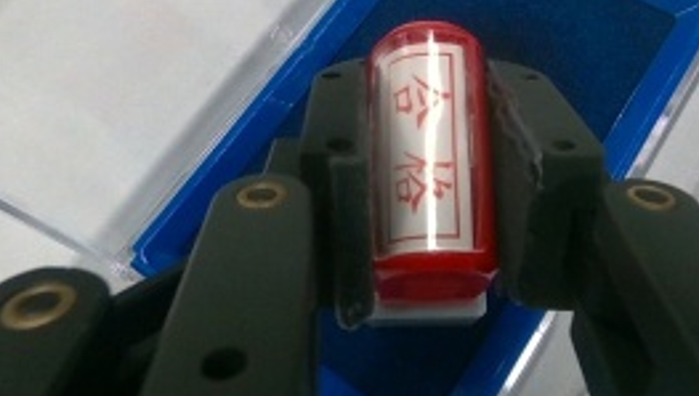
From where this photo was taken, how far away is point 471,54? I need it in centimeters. 10.7
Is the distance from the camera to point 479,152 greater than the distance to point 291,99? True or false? false
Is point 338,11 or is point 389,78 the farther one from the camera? point 338,11
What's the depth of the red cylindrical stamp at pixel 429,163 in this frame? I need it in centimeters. 10.0
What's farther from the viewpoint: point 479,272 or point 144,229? point 144,229
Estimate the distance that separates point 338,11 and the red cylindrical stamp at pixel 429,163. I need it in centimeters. 6.2
